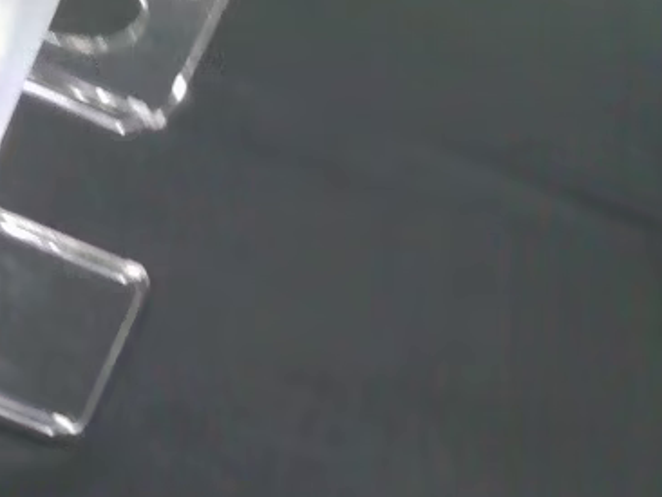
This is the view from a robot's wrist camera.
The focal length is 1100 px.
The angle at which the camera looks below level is 48°.
